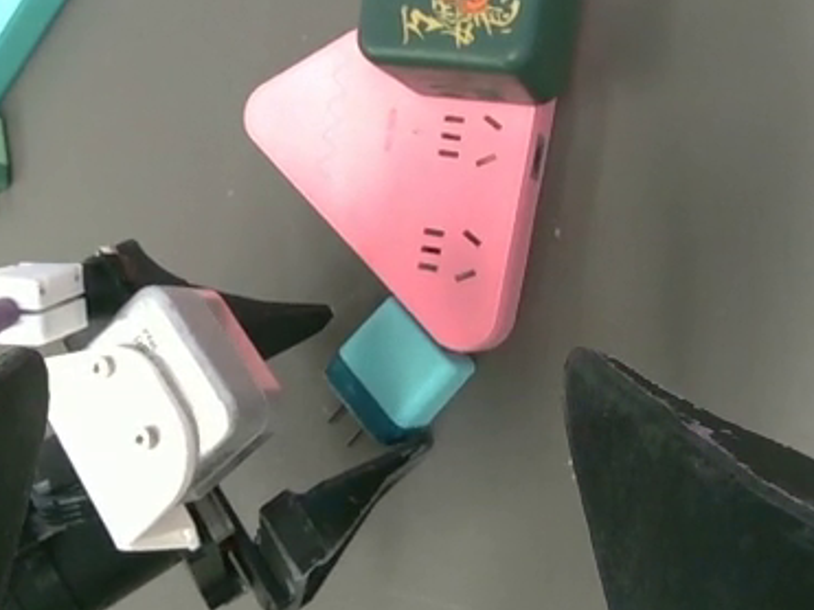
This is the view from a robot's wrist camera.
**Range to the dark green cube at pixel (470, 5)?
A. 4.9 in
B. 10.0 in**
B. 10.0 in

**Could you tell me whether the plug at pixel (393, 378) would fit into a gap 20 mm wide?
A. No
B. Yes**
A. No

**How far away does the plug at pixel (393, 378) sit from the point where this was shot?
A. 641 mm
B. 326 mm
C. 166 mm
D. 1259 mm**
B. 326 mm

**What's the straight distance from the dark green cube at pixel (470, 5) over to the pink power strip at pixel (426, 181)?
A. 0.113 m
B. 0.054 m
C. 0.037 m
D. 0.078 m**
D. 0.078 m

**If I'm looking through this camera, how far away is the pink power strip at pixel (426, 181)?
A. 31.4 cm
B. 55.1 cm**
A. 31.4 cm

